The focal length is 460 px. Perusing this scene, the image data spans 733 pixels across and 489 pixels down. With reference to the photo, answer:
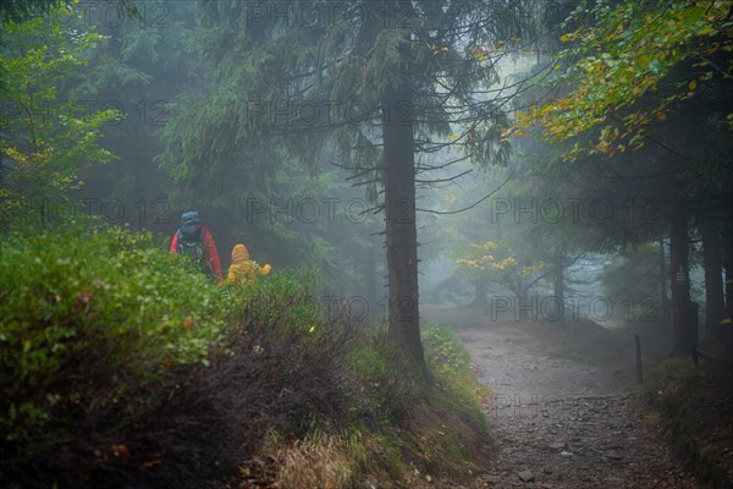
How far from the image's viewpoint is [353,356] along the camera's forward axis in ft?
21.8

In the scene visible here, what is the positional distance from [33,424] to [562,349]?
20.5 m

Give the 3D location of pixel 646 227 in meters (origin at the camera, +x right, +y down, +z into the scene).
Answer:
(7.88, -0.46, 13.04)

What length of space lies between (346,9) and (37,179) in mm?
6784

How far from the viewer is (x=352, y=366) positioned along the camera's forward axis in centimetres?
631

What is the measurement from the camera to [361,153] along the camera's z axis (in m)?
11.1

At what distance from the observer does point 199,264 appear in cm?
509

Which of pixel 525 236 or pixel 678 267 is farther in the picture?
pixel 525 236

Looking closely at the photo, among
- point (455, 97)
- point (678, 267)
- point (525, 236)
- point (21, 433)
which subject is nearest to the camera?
point (21, 433)

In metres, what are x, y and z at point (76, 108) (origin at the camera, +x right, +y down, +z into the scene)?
(-5.80, -2.72, 9.27)

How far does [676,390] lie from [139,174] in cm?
1492

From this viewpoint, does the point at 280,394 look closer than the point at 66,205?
Yes

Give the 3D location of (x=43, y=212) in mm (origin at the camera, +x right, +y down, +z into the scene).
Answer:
(-5386, -540, 7734)

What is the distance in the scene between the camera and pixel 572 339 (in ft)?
69.1

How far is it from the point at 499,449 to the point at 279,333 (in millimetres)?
5662

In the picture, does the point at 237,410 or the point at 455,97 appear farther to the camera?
the point at 455,97

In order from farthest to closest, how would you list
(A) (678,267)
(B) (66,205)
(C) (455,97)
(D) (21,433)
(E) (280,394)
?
(A) (678,267), (C) (455,97), (B) (66,205), (E) (280,394), (D) (21,433)

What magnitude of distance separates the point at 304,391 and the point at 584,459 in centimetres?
557

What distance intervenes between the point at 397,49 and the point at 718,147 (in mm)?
6349

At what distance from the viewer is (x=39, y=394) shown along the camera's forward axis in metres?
2.41

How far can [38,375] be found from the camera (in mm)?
2406

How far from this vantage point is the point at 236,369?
3725 mm

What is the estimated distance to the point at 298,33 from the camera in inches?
364
